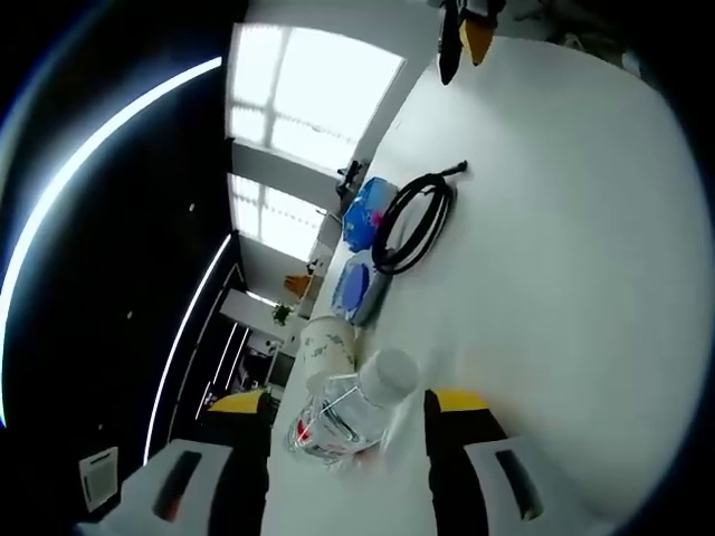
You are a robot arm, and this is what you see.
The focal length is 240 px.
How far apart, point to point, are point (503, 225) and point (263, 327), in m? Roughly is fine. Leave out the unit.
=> 5.15
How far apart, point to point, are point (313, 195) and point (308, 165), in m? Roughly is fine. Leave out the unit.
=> 0.50
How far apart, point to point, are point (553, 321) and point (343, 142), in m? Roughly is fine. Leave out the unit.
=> 2.77
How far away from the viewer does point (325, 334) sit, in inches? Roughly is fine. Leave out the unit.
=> 11
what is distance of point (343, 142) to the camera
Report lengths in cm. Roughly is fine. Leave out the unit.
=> 234
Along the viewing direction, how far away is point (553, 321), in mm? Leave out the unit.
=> 78
